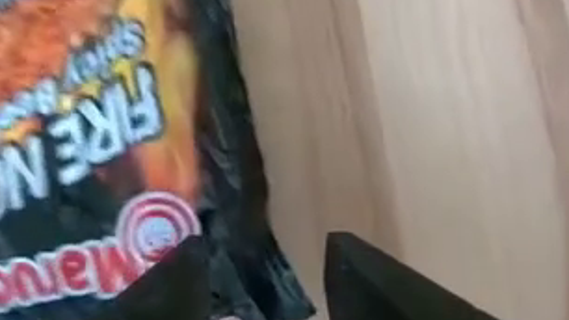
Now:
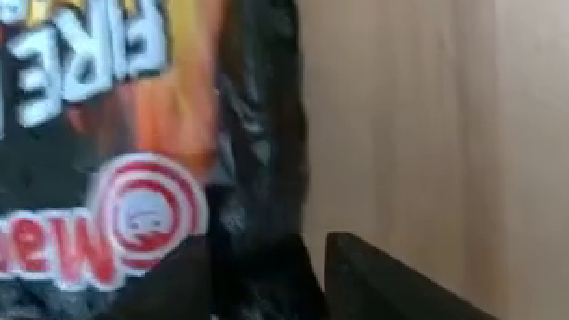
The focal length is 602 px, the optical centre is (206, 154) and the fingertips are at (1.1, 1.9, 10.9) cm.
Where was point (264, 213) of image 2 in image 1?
[240, 226]
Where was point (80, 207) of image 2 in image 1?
[110, 236]
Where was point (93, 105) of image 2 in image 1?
[113, 163]
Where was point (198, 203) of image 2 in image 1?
[193, 223]
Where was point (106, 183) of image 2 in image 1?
[127, 216]
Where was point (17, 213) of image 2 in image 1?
[63, 246]
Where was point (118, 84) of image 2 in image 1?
[129, 147]
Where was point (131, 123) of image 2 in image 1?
[141, 173]
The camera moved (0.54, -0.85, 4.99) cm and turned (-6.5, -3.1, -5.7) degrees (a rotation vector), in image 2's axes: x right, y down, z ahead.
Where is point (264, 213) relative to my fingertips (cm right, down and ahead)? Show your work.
In image 1: (240, 226)
Lens distortion: small
Corrected for the turn = (240, 226) rotated by (6.5, 3.1, 5.7) degrees = (268, 162)
Parallax in y = 162 − 213 = -51 px
Pixels from centre = 162 − 154 = 8 px
Depth = (focal length × move down − pixels from centre × move ahead) ÷ parallax = (602 × (-0.85) − 8 × 4.99) ÷ (-51) = (-511.7 − 39.92) ÷ (-51) = -551.62 ÷ (-51) = 10.8 cm
Right of the camera = (x − centre x) × depth ÷ focal length = (264 − 206) × 10.8 ÷ 602 = 1.0 cm
Down from the camera = (y − centre y) × depth ÷ focal length = (213 − 154) × 10.8 ÷ 602 = 1.1 cm
Offset = (right, down, depth) − fingertips = (1.0, 1.1, 10.8) − (1.1, 1.9, 10.9) = (-0.1, -0.8, -0.1) cm
Would the fingertips close on that exact spot? yes
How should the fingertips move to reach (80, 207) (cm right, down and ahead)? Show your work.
In image 1: (110, 236)
Lens distortion: small
Corrected for the turn = (110, 236) rotated by (6.5, 3.1, 5.7) degrees = (140, 159)
Parallax in x = 140 − 80 = 60 px
Pixels from centre = 140 − 206 = -66 px
Depth = (focal length × move right − pixels from centre × move ahead) ÷ parallax = (602 × 0.54 − (-66) × 4.99) ÷ 60 = (325.08 − (-329.34)) ÷ 60 = 654.42 ÷ 60 = 10.9 cm
Right of the camera = (x − centre x) × depth ÷ focal length = (80 − 206) × 10.9 ÷ 602 = -2.3 cm
Down from the camera = (y − centre y) × depth ÷ focal length = (207 − 154) × 10.9 ÷ 602 = 1.0 cm
Offset = (right, down, depth) − fingertips = (-2.3, 1.0, 10.9) − (1.1, 1.9, 10.9) = (-3.4, -0.9, 0.0) cm
Would the fingertips close on that exact spot? maybe
